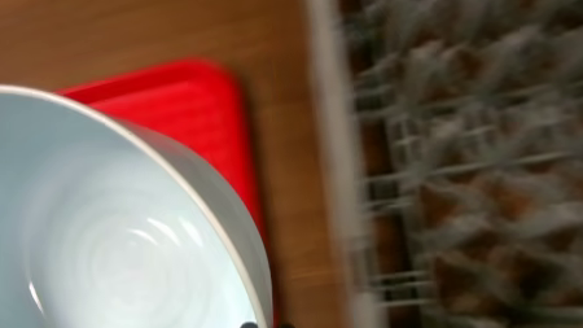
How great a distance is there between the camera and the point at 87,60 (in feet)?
1.328

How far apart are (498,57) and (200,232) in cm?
29.9

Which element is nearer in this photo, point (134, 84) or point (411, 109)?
point (411, 109)

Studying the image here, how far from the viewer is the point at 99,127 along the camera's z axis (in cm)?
12.2

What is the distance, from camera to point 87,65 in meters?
0.403

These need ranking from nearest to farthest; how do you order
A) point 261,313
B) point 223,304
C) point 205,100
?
point 261,313, point 223,304, point 205,100

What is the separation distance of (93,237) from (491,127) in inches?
11.38

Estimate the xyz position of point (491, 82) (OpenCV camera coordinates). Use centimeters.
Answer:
(15.2, -6.2, 33.3)

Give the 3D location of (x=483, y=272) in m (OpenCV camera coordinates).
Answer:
(0.133, 0.076, 0.294)

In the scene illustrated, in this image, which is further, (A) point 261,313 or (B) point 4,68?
(B) point 4,68

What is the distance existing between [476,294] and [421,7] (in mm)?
229

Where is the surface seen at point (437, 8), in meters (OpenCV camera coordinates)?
(0.118, -0.126, 0.355)

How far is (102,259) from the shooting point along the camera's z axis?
0.135 metres

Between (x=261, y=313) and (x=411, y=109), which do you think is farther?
(x=411, y=109)

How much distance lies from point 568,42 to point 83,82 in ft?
1.358

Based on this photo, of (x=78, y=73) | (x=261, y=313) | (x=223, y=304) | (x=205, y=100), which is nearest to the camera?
(x=261, y=313)

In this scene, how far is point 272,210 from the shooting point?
335 millimetres

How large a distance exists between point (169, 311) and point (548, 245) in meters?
0.271

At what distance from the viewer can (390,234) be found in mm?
310

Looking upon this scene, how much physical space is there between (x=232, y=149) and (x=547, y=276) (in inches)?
9.68

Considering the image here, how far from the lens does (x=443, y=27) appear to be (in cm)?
35.1

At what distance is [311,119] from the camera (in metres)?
0.356

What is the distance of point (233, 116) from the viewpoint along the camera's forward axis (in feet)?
1.160
